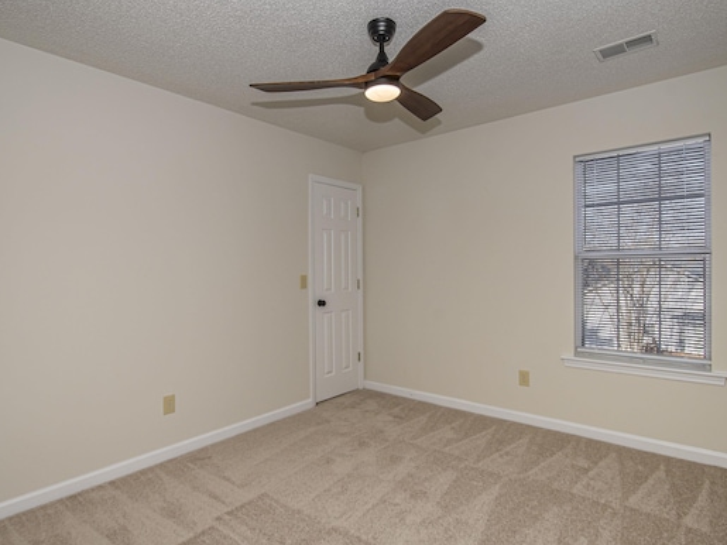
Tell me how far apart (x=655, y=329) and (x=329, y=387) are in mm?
2773

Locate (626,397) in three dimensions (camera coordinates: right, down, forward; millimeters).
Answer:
(1858, 881, 3173)

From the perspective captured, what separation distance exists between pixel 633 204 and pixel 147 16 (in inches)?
127

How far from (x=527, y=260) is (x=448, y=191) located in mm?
977

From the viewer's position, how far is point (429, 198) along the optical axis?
423cm

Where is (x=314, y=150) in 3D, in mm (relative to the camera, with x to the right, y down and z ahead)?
(-464, -1155, 4204)

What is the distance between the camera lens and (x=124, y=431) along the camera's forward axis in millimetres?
2915

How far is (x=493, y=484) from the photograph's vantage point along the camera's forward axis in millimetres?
2677

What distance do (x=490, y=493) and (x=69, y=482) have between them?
95.8 inches

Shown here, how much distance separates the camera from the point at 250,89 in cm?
306

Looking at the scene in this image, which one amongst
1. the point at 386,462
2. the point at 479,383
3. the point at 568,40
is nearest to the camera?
the point at 568,40

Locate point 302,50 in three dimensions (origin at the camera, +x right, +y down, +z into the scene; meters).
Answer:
(-0.34, -1.25, 2.49)

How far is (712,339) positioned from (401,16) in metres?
2.73

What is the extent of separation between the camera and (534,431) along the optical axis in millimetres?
3485

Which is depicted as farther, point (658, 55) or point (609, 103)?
point (609, 103)

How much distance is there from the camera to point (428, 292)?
14.1 ft

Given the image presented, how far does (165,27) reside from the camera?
7.42ft

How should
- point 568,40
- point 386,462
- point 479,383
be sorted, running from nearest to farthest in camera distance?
point 568,40
point 386,462
point 479,383

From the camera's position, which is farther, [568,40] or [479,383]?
[479,383]

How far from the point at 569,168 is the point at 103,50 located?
319 cm

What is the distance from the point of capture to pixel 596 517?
2334 mm

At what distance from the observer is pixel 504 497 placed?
2.54 meters

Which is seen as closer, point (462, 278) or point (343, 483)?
point (343, 483)
